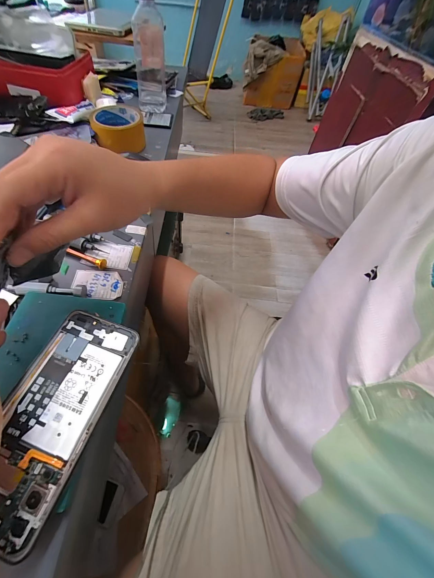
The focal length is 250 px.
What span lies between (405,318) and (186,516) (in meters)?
0.38

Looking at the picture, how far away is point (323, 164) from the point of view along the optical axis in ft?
1.05

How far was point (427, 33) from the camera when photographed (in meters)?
0.84

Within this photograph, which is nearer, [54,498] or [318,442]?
[54,498]

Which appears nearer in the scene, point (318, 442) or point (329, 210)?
point (318, 442)

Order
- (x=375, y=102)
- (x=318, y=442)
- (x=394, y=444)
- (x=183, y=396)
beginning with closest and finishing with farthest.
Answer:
(x=394, y=444) → (x=318, y=442) → (x=183, y=396) → (x=375, y=102)

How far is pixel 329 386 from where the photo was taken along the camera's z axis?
0.32 meters

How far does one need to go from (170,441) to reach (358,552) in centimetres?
73.8

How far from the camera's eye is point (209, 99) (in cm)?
234.4

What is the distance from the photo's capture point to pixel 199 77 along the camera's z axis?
197.4 centimetres

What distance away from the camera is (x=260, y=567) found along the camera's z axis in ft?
1.13

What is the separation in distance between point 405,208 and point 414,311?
96 millimetres

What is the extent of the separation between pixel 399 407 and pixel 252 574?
0.29 meters

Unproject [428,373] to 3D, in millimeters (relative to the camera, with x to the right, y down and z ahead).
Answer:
(156, 61, 211)

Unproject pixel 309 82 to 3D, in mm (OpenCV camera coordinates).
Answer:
(742, -1704, 2048)

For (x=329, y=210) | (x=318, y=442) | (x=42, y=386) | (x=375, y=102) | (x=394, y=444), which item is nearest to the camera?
(x=42, y=386)

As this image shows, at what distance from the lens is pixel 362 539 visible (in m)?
0.21

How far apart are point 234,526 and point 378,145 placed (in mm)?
497

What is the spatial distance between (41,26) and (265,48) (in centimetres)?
212.3

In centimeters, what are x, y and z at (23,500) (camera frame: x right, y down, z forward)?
(-13.1, 14.1, 16.6)

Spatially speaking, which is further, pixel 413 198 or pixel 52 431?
pixel 413 198

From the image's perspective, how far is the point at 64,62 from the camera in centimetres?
44.3

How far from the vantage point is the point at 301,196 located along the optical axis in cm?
33.6
